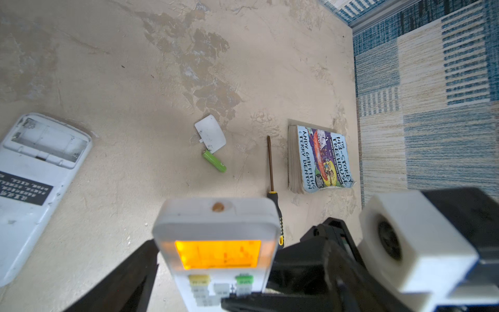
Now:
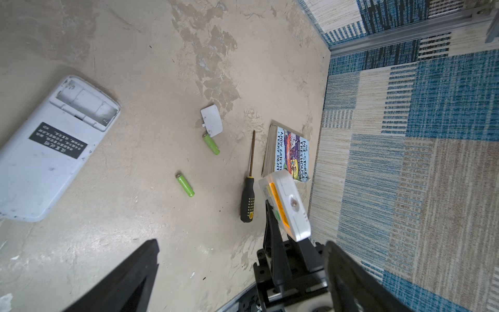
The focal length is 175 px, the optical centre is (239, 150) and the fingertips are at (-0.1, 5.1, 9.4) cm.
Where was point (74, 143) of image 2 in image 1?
[36, 188]
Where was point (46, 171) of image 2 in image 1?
[6, 226]
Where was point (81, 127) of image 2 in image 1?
[44, 168]
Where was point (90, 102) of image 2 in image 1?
[57, 139]
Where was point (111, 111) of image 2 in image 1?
[81, 144]
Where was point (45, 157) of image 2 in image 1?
[3, 210]
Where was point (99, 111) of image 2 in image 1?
[69, 147]
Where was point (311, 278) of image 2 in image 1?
out of view
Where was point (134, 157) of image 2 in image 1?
[120, 191]
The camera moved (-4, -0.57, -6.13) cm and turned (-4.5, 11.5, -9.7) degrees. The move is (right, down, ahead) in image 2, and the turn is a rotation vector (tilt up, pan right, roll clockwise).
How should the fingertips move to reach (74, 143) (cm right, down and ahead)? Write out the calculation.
Match in image 1: (36, 188)
Lens distortion: small
With the camera's turn undone = (36, 188) rotated by (4.5, -11.5, 9.7) degrees = (-75, 135)
Shift in x = -75 − 74 = -149 px
Pixels from centre = -75 − 239 = -314 px
Depth = (focal length × move right − pixels from centre × move ahead) ÷ shift = (175 × (-4) − (-314) × (-6.13)) ÷ (-149) = (-700 − 1924.82) ÷ (-149) = -2624.82 ÷ (-149) = 17.6 cm
Right of the camera = (x − centre x) × depth ÷ focal length = (74 − 239) × 17.6 ÷ 175 = -16.6 cm
Down from the camera = (y − centre y) × depth ÷ focal length = (143 − 150) × 17.6 ÷ 175 = -0.7 cm
From the fingertips = (right, down, depth) − fingertips = (-16.6, -0.7, 17.6) − (-0.1, 5.1, 9.4) = (-16.5, -5.8, 8.2) cm
Between the fingers? no
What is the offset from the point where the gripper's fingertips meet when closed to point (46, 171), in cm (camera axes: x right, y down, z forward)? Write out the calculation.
Match in image 1: (6, 226)
Lens distortion: small
With the camera's turn undone = (6, 226) rotated by (4.5, -11.5, 9.7) degrees = (-133, 179)
Shift in x = -133 − 46 = -179 px
Pixels from centre = -133 − 239 = -372 px
Depth = (focal length × move right − pixels from centre × move ahead) ÷ shift = (175 × (-4) − (-372) × (-6.13)) ÷ (-179) = (-700 − 2280.36) ÷ (-179) = -2980.36 ÷ (-179) = 16.7 cm
Right of the camera = (x − centre x) × depth ÷ focal length = (46 − 239) × 16.7 ÷ 175 = -18.4 cm
Down from the camera = (y − centre y) × depth ÷ focal length = (171 − 150) × 16.7 ÷ 175 = 2.0 cm
From the fingertips = (right, down, depth) − fingertips = (-18.4, 2.0, 16.7) − (-0.1, 5.1, 9.4) = (-18.3, -3.1, 7.3) cm
Between the fingers? no
